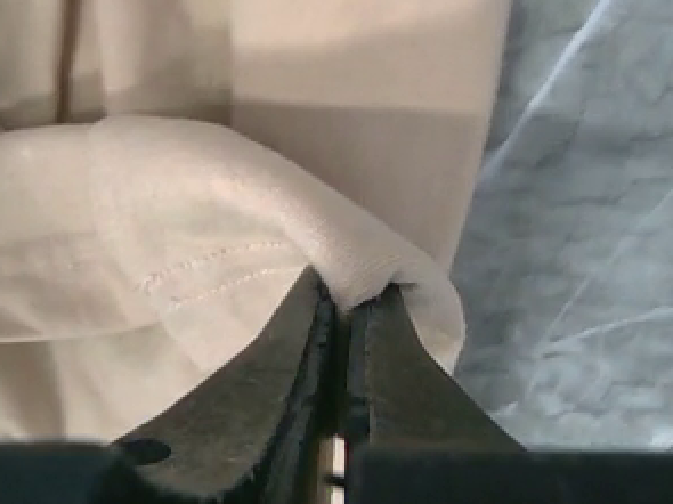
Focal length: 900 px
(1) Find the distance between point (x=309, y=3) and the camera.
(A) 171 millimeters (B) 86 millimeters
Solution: A
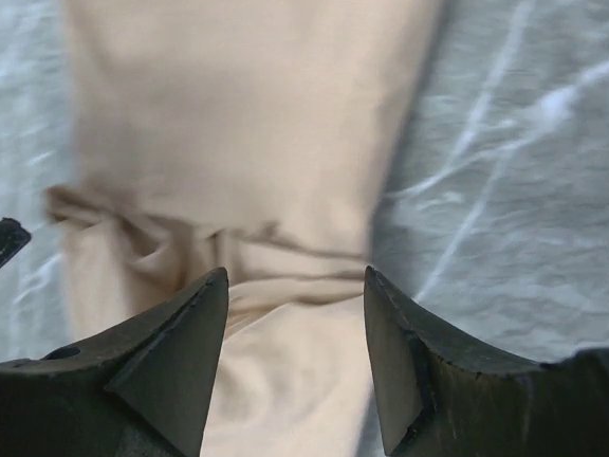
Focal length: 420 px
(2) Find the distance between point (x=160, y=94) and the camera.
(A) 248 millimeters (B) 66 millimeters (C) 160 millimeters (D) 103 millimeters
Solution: A
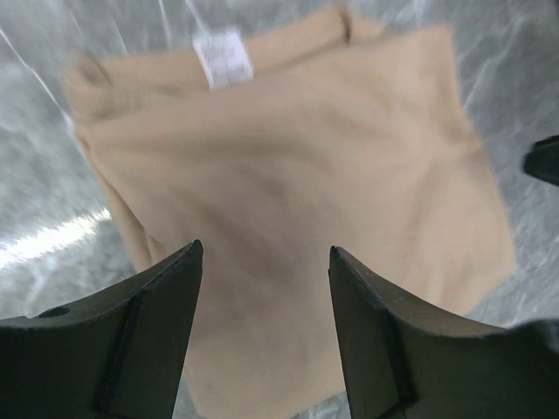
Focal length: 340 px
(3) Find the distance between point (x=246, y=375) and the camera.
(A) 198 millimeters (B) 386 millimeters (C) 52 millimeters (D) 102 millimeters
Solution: A
